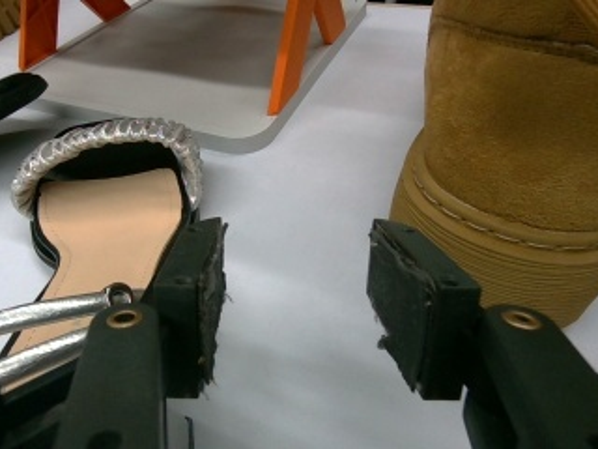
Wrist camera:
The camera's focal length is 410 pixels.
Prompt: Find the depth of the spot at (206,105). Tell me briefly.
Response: Its depth is about 27.6 cm.

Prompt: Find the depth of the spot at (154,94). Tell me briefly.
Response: Its depth is about 29.0 cm.

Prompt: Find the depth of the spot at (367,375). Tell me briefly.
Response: Its depth is about 15.6 cm.

